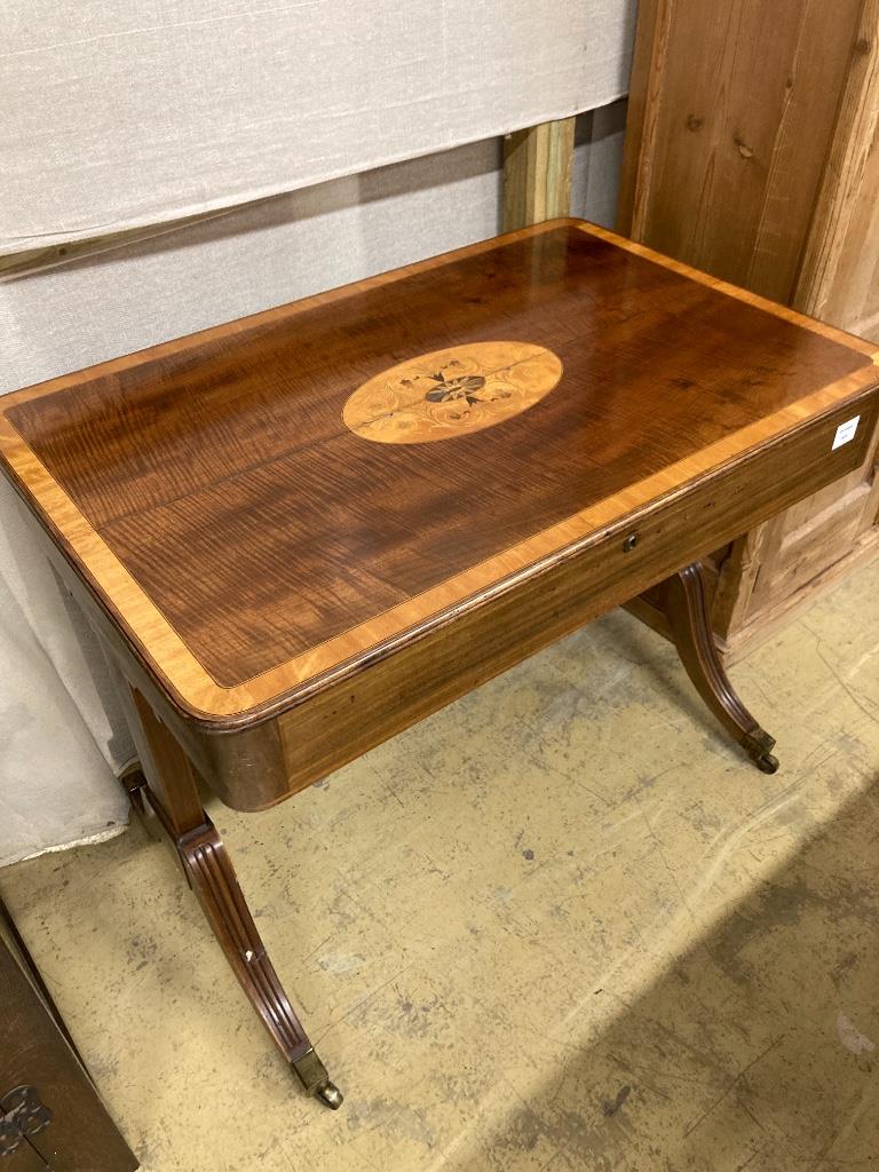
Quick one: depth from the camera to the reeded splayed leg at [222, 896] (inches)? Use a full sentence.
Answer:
The reeded splayed leg at [222, 896] lies at roughly 71.0in from the camera.
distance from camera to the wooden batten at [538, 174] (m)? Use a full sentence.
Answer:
In this image, the depth of the wooden batten at [538, 174] is roughly 2.080m.
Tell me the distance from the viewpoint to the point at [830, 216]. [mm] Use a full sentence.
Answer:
The distance between the lens and the point at [830, 216] is 1899mm.
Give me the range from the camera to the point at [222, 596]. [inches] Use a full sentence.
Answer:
The z-distance from the camera to the point at [222, 596] is 55.6in.
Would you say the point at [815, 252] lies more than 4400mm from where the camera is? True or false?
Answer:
false
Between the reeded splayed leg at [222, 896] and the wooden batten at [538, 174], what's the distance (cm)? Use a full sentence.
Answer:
distance from the reeded splayed leg at [222, 896] to the wooden batten at [538, 174] is roughly 114.0cm
